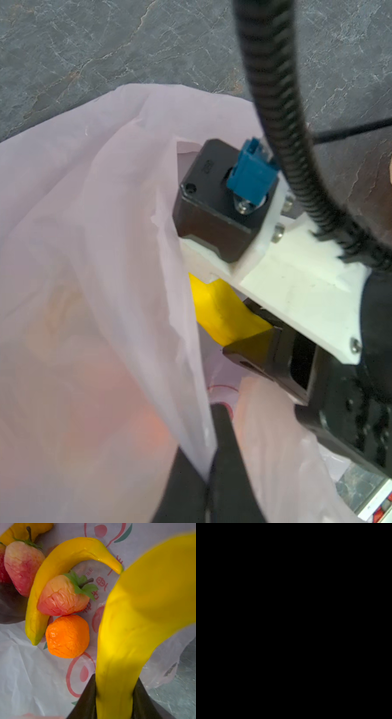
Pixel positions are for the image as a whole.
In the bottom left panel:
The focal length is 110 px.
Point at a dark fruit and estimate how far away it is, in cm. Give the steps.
Location: (2, 604)
Endpoints: (1, 623), (7, 583)
Size in the image = √((7 - 1)² + (623 - 583)²) = 40 px
Actual size ≈ 5.7 cm
Distance = focal length × actual size / size in the image = 110 × 5.7 / 40 = 15.7 cm
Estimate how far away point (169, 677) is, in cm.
14.8
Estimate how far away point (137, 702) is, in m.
0.064
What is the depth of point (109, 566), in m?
0.159
